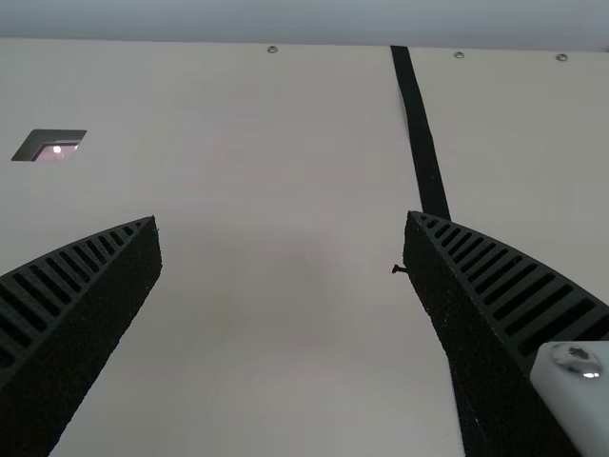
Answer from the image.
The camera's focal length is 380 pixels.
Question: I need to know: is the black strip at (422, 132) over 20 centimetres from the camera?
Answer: Yes.

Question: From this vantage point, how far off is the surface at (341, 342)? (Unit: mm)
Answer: Approx. 278 millimetres.

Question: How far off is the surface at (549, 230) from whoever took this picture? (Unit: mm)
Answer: Approx. 341 millimetres.

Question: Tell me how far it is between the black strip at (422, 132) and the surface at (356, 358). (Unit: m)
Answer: Approx. 0.269 metres.

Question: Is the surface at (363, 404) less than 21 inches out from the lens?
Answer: Yes.

